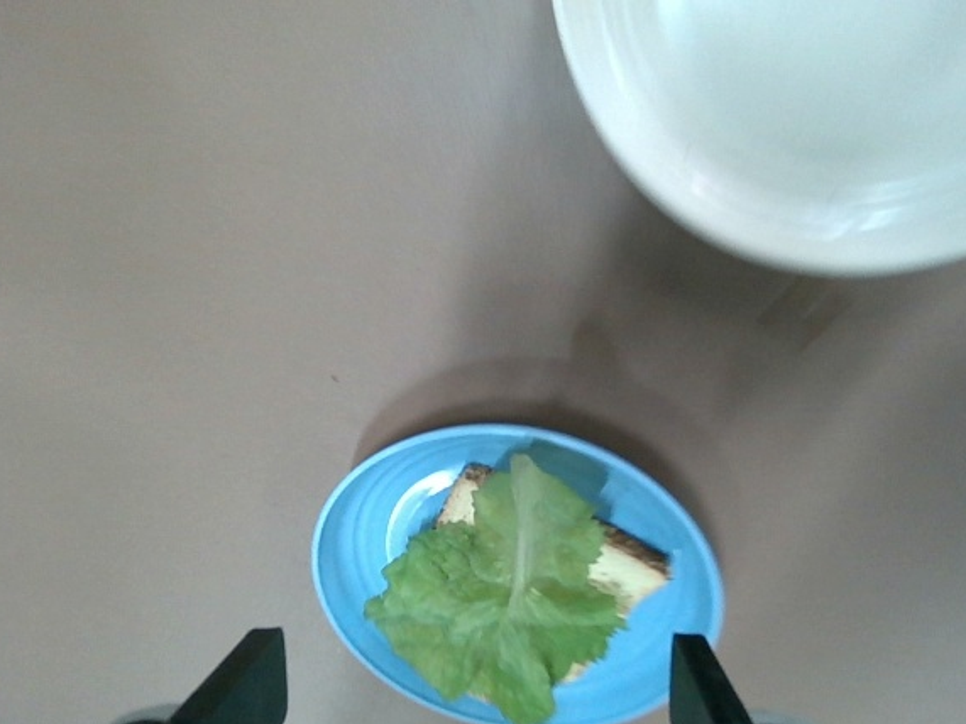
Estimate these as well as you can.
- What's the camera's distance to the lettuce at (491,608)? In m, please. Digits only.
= 0.305
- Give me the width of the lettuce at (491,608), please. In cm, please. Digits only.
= 10.0
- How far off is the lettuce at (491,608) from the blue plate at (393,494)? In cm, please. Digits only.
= 7.0
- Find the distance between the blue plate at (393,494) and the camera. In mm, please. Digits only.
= 309
